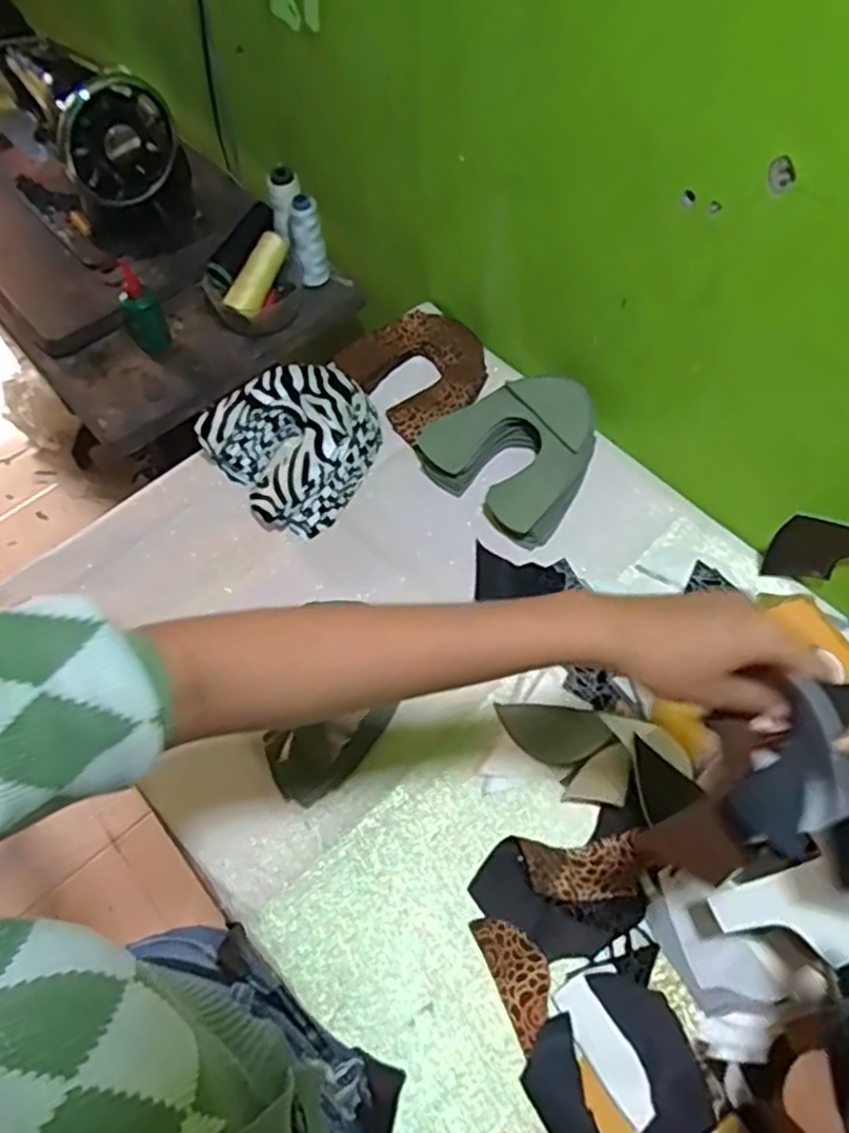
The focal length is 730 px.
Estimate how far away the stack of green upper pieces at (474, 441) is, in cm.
78.0
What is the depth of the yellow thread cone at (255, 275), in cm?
90.6
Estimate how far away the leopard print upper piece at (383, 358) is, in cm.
85.8
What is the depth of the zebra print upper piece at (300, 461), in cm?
79.5
